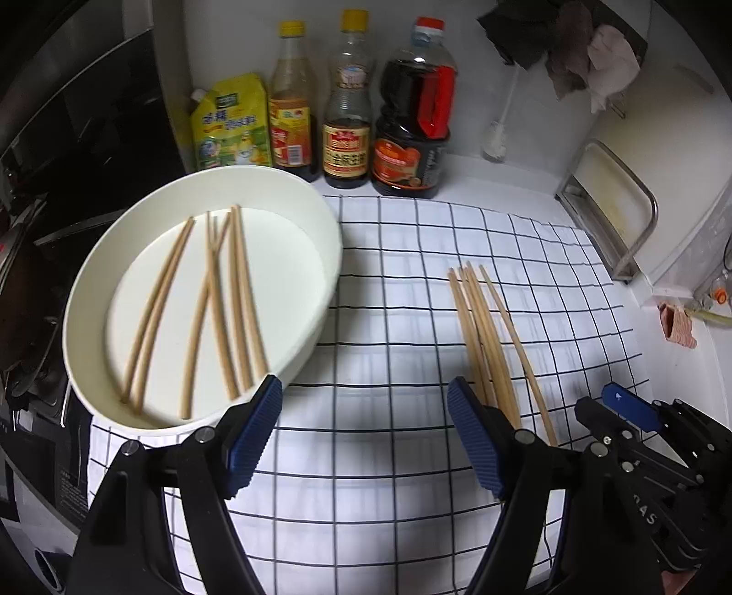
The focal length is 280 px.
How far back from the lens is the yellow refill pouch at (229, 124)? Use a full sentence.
The yellow refill pouch at (229, 124) is at a depth of 31.9 centimeters.
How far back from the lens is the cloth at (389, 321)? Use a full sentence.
The cloth at (389, 321) is at a depth of 26.8 centimeters.
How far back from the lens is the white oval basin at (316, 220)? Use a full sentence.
The white oval basin at (316, 220) is at a depth of 25.6 centimeters.
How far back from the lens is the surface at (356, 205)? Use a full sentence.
The surface at (356, 205) is at a depth of 32.9 centimeters.
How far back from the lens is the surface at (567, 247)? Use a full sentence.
The surface at (567, 247) is at a depth of 34.2 centimeters.
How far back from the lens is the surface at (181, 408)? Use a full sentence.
The surface at (181, 408) is at a depth of 18.1 centimeters.
